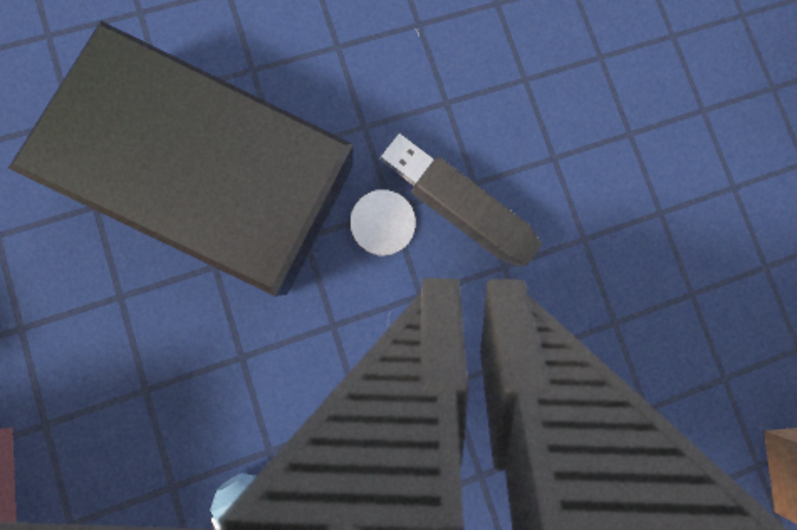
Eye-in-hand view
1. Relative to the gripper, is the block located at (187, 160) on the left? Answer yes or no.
Yes
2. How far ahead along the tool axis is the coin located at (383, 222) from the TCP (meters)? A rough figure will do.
0.05 meters.
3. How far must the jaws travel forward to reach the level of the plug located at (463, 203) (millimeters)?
Still 42 millimeters.
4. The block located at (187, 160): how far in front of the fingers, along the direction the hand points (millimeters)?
Still 28 millimeters.
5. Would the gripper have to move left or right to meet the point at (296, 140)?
Left.
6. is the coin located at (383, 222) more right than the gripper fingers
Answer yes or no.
No
